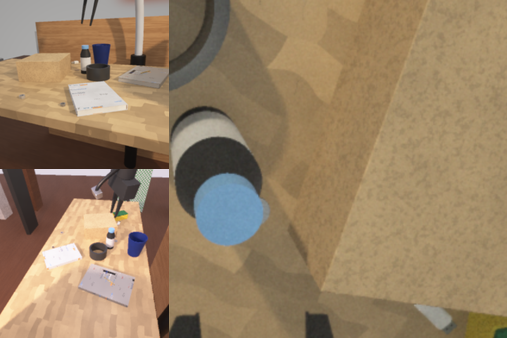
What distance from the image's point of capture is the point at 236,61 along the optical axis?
1.000ft

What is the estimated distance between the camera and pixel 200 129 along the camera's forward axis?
260mm

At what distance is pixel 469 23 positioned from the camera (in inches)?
10.40

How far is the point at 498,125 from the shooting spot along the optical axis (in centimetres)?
29.4

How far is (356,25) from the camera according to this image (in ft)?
1.06

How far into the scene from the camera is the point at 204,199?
0.20 metres

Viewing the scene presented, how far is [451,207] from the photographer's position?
303mm

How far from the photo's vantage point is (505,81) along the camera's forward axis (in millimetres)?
285

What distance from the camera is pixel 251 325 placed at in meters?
0.38
